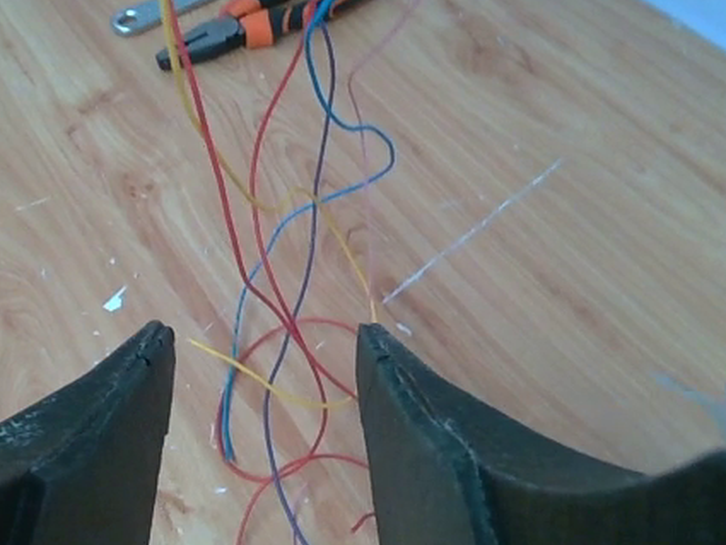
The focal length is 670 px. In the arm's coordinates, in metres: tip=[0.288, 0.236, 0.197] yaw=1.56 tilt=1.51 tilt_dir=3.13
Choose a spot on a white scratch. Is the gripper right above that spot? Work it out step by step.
White scratch: at (533, 185)
Spot straight below the gripper: (253, 541)
Gap right in the picture ~ 0.173 m
Gap up in the picture ~ 0.211 m
Picture right, in the arm's axes = (cos(yaw), sin(yaw)) = (cos(1.56), sin(1.56)) = (0.011, 1.000)
Picture up, in the arm's axes = (-sin(yaw), cos(yaw)) = (-1.000, 0.011)
Move = gap right * picture right + gap up * picture up = 0.173 * (0.011, 1.000) + 0.211 * (-1.000, 0.011) = (-0.209, 0.175) m
Target = tip + move = (0.288, 0.236) + (-0.209, 0.175) = (0.079, 0.411) m
Length of the move = sqrt((-0.209)**2 + 0.175**2) = 0.273 m
Lined up (within 0.02 m)? 0.273 >= 0.02, so no
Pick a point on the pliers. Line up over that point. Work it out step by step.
Pliers: at (260, 14)
Spot straight below the gripper: (253, 541)
Gap right in the picture ~ -0.001 m
Gap up in the picture ~ 0.361 m
Picture right, in the arm's axes = (cos(yaw), sin(yaw)) = (cos(1.56), sin(1.56)) = (0.011, 1.000)
Picture up, in the arm's axes = (-sin(yaw), cos(yaw)) = (-1.000, 0.011)
Move = gap right * picture right + gap up * picture up = -0.001 * (0.011, 1.000) + 0.361 * (-1.000, 0.011) = (-0.361, 0.003) m
Target = tip + move = (0.288, 0.236) + (-0.361, 0.003) = (-0.073, 0.239) m
Length of the move = sqrt((-0.361)**2 + 0.003**2) = 0.361 m
Already lined up (within 0.02 m)? 0.361 >= 0.02, so no
